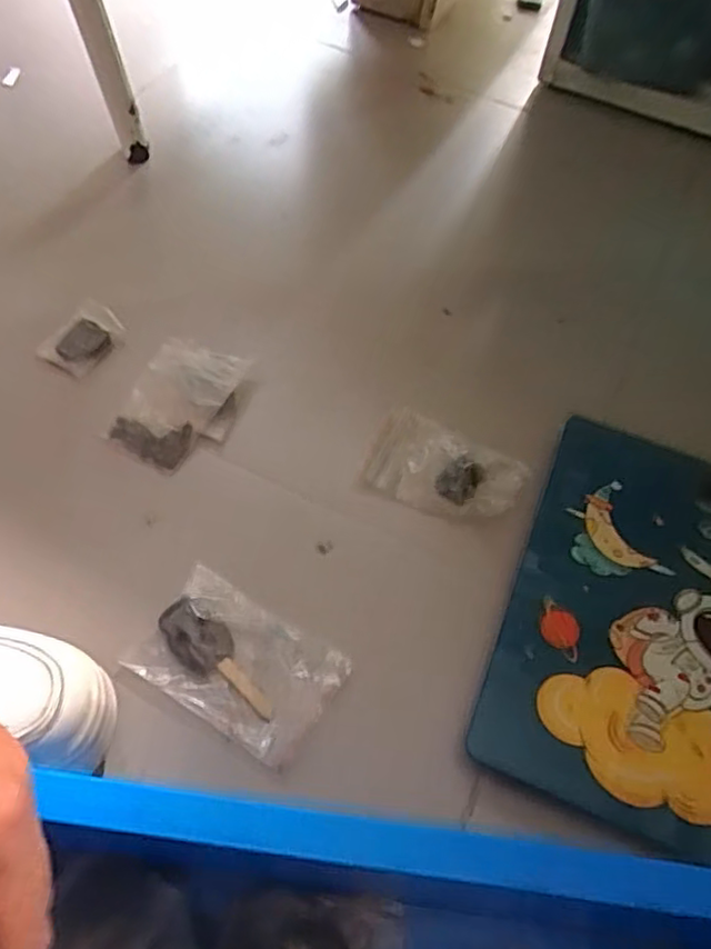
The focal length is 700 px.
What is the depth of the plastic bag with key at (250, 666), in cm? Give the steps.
Edge pixels: (161, 612), (318, 719)
Actual size ≈ 11.6 cm
Apparent size = √((318 - 161)² + (719 - 612)²) = 190 px
Distance from the camera = focal length · actual size / apparent size = 700 · 11.6 / 190 = 42.7 cm
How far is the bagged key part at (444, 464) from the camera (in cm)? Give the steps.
Edge pixels: (373, 440), (513, 505)
Actual size ≈ 11.7 cm
Apparent size = √((513 - 373)² + (505 - 440)²) = 154 px
Distance from the camera = focal length · actual size / apparent size = 700 · 11.7 / 154 = 53.2 cm
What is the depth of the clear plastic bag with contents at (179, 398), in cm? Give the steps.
Edge pixels: (220, 352), (154, 468)
Actual size ≈ 10.1 cm
Apparent size = √((220 - 154)² + (468 - 352)²) = 133 px
Distance from the camera = focal length · actual size / apparent size = 700 · 10.1 / 133 = 53.2 cm
